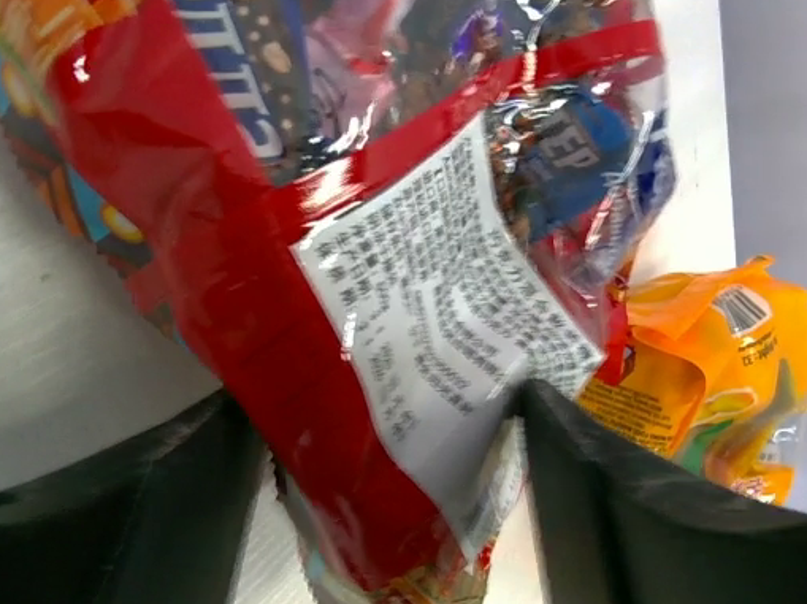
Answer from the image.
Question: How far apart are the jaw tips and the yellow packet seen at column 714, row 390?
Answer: It's 173 mm.

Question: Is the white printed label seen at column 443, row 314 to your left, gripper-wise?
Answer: no

